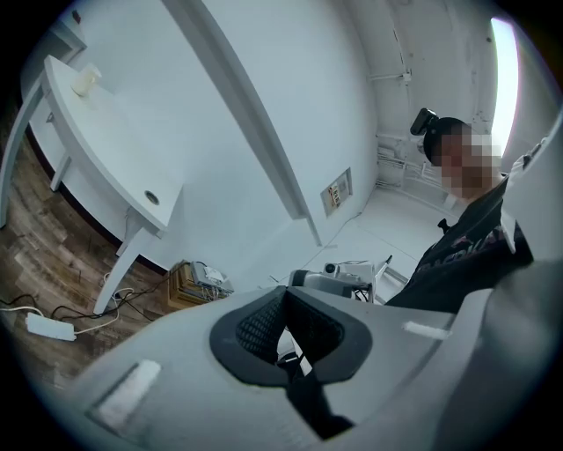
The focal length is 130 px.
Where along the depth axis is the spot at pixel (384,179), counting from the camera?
1882 mm
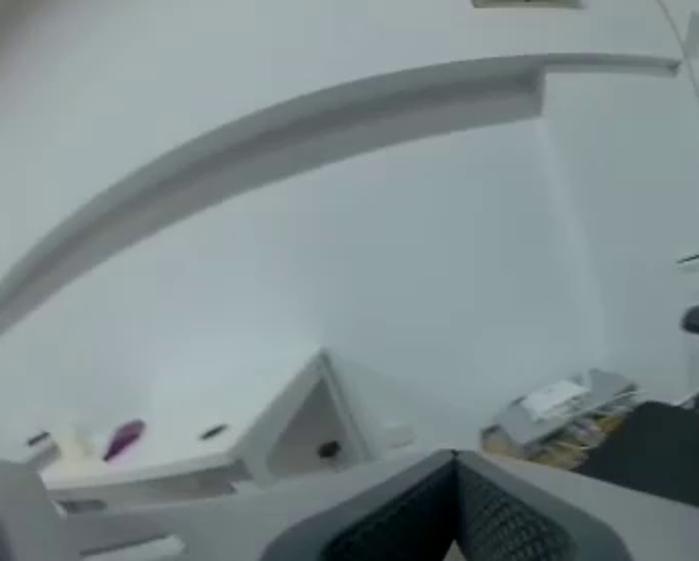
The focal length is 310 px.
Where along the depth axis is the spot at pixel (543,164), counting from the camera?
866 mm
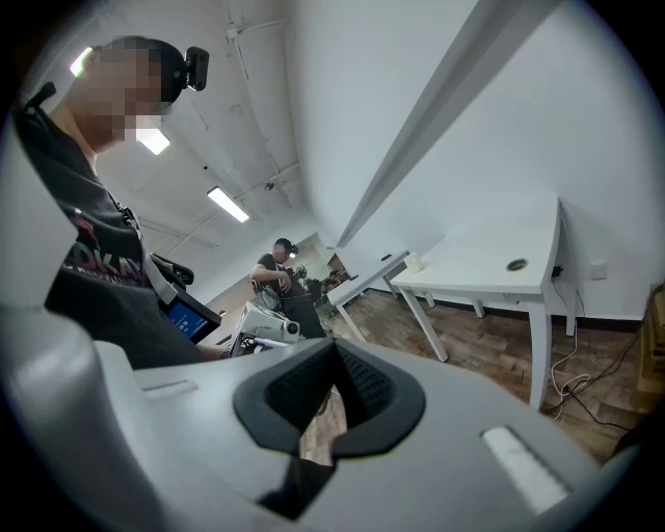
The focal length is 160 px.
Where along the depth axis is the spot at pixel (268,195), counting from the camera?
3294 mm
